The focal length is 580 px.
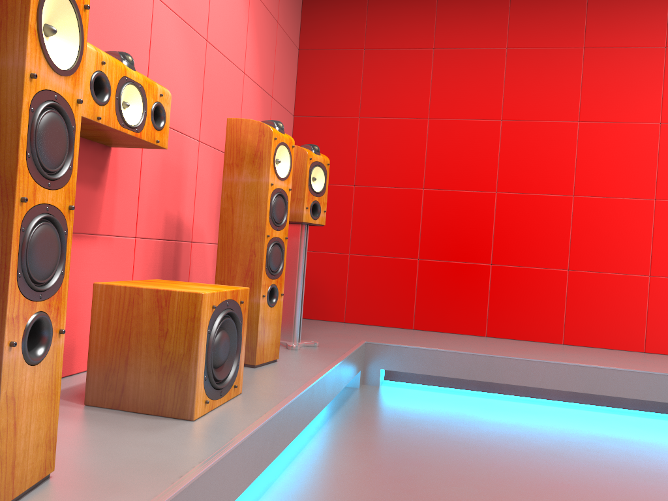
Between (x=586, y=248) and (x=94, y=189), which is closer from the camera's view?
(x=94, y=189)

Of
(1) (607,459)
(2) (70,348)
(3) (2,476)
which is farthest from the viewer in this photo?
(1) (607,459)

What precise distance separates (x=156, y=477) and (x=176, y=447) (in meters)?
0.18

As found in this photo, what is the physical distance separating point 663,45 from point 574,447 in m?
2.79

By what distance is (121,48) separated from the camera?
2180 millimetres

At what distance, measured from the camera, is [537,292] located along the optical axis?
12.8 ft

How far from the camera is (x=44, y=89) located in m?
1.07

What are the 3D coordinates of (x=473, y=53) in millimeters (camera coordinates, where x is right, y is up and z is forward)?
(974, 1376, 4046)

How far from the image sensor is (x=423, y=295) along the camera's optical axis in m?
4.08

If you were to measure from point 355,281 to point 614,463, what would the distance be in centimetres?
222

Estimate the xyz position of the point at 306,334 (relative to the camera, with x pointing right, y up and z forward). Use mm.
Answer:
(-167, -504, 3481)

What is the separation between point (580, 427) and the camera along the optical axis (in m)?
2.78

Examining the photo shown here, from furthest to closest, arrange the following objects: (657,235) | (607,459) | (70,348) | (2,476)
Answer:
(657,235) > (607,459) > (70,348) > (2,476)

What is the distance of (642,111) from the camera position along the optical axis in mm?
3800

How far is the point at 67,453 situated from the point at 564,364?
2.59m

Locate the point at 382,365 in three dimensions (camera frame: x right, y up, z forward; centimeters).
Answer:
(28, -66, 334)

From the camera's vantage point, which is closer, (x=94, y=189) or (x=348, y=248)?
(x=94, y=189)

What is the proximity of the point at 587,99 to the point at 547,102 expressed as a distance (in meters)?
0.25

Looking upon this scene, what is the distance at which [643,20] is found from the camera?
12.5 feet

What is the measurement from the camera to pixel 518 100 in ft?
13.0

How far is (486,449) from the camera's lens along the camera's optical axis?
7.68 feet

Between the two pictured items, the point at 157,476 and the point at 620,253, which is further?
the point at 620,253

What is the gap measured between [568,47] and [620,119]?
595mm
